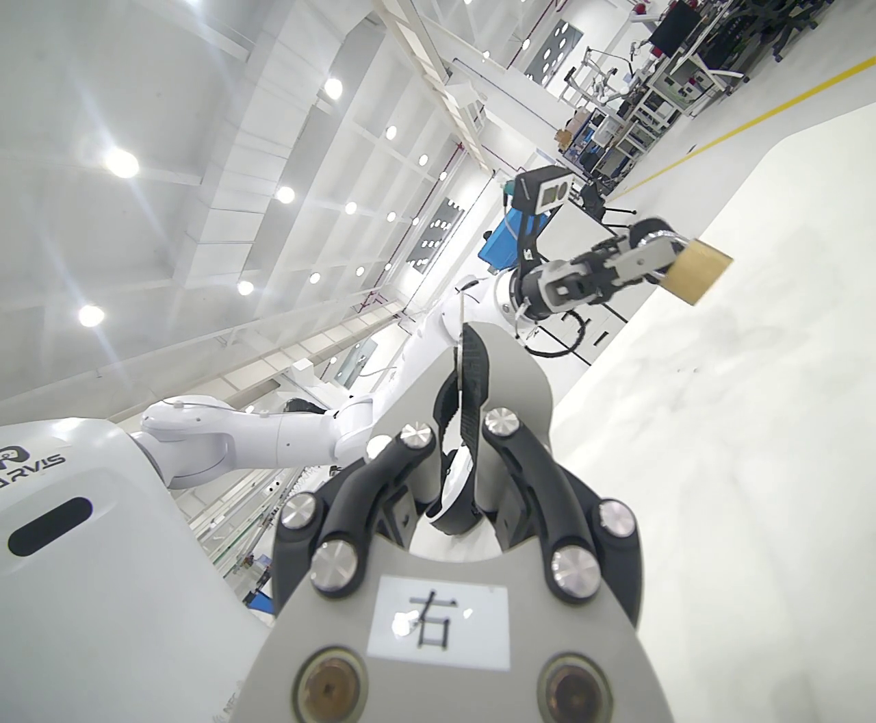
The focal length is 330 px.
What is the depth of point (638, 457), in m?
0.316
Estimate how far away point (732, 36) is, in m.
2.849
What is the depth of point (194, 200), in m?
3.100
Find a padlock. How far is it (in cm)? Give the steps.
Position in the image: (699, 272)
Endpoints: (678, 257), (712, 285)
Apparent span = √((712 − 678)² + (285 − 257)²) = 44 px
Physical span ≈ 3.4 cm
Depth = focal length × physical span / apparent span = 330 × 3.4 / 44 = 25.5 cm
